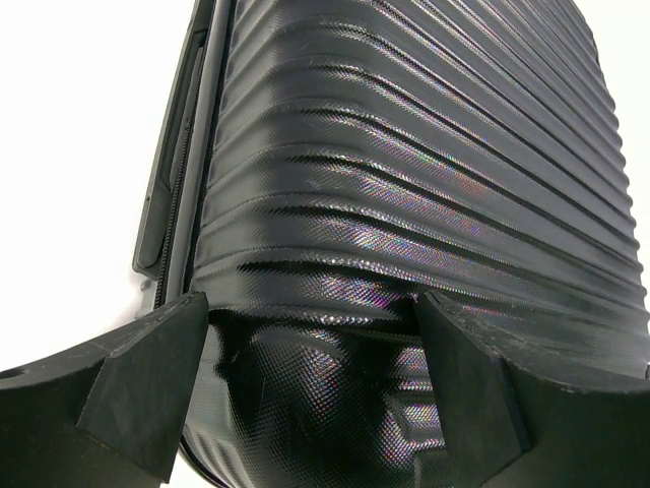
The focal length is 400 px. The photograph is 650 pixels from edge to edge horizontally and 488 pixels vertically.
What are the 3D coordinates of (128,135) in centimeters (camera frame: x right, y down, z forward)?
(-14.6, -8.3, 28.5)

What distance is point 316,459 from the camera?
12.7 cm

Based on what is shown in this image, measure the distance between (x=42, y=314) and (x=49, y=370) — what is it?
8.07 inches

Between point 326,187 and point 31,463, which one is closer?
point 31,463

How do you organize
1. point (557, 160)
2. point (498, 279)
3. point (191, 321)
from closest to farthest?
point (191, 321)
point (498, 279)
point (557, 160)

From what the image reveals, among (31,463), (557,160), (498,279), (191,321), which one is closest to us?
(31,463)

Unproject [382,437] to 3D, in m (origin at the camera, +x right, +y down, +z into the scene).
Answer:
(0.017, 0.060, 0.127)

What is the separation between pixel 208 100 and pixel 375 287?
5.06 inches

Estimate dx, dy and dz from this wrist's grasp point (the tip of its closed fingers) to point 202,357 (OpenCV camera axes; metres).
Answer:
(-0.042, 0.024, 0.000)

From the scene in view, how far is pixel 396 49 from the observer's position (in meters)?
0.172

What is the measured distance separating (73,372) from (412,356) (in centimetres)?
10.1

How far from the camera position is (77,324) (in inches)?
9.64

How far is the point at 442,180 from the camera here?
0.561ft

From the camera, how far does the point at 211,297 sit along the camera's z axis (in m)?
0.150

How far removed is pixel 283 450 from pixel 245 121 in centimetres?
12.7

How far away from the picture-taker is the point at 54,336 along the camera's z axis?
23.7 centimetres

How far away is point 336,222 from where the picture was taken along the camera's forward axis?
139 millimetres

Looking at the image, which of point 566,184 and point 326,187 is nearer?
point 326,187

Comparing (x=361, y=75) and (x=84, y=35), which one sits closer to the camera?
(x=361, y=75)

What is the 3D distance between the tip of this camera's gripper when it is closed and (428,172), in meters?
0.070

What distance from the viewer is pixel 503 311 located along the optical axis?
17.8 centimetres

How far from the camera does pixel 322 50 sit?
0.158m

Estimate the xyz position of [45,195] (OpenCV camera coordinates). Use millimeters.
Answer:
(-181, -34, 248)

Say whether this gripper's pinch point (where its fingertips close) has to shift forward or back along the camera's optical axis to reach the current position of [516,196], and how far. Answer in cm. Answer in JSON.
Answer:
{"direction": "forward", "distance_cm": 5.7}

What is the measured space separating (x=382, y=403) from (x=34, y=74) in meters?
0.297

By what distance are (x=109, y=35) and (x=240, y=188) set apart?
23.0 cm

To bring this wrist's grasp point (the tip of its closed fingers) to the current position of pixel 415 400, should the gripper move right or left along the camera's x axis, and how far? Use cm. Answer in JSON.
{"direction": "right", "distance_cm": 3.5}
